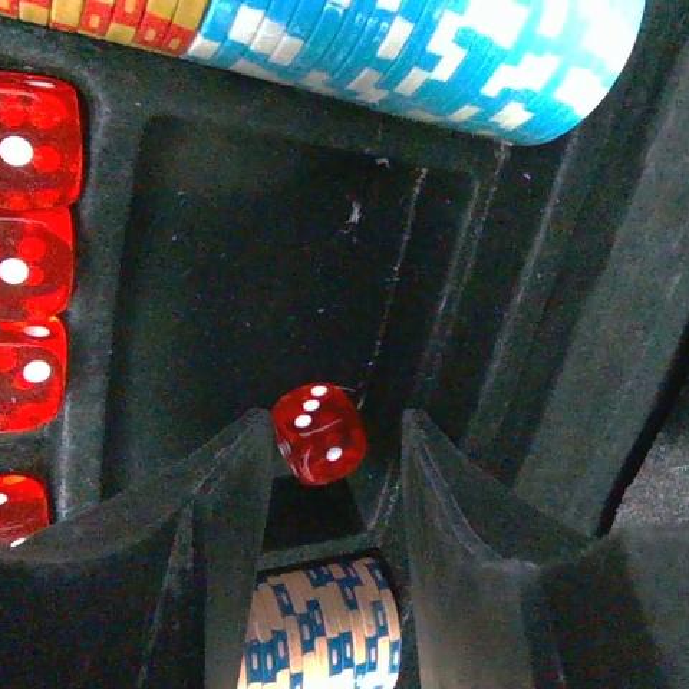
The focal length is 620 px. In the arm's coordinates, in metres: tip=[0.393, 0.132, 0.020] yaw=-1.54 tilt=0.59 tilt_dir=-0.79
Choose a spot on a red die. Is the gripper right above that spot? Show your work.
Red die: pixel (7, 111)
Going straight down, the gripper lands at: (331, 419)
Offset right in the image: about -0.053 m
Offset up in the image: about 0.075 m
Image right, in the arm's axes = (cos(yaw), sin(yaw)) = (cos(-1.54), sin(-1.54)) = (0.031, -1.000)
Image up, in the arm's axes = (-sin(yaw), cos(yaw)) = (1.000, 0.031)
Move = offset right * image right + offset up * image up = -0.053 * (0.031, -1.000) + 0.075 * (1.000, 0.031) = (0.073, 0.055) m
Goal = tip + move = (0.393, 0.132) + (0.073, 0.055) = (0.466, 0.187) m
Distance to move = sqrt(0.073^2 + 0.055^2) = 0.091 m
Lined up (within 0.02 m)? 0.091 >= 0.02, so no
